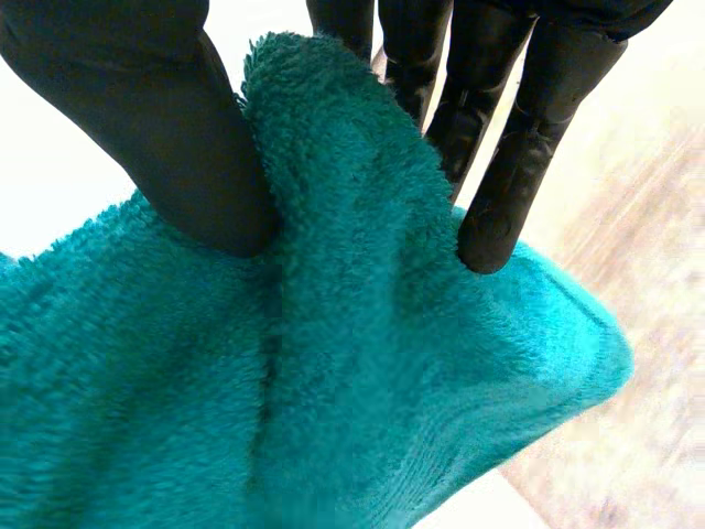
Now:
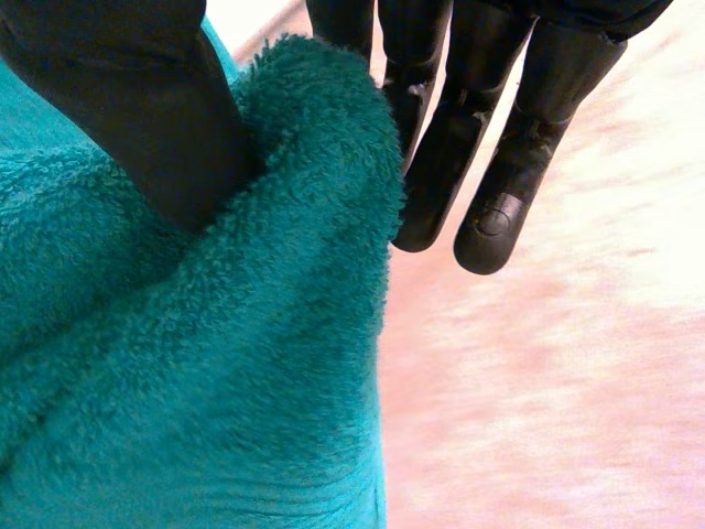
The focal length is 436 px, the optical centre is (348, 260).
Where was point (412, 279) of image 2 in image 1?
[624, 239]
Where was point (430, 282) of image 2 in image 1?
[647, 237]
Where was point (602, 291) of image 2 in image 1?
out of view
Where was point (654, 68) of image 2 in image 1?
out of view
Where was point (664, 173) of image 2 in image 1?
out of view
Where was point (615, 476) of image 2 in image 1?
out of view
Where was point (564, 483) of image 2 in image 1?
out of view
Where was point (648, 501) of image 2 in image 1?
out of view
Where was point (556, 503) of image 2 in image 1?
out of view
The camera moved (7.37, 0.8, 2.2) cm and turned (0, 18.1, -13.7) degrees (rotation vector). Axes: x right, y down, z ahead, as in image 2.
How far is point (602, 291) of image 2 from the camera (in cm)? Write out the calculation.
Same point in image 1: out of view, so can't triangulate
Estimated depth ≈ 53.9 cm
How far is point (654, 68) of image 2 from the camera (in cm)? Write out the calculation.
Same point in image 1: out of view, so can't triangulate
Estimated depth ≈ 59.9 cm
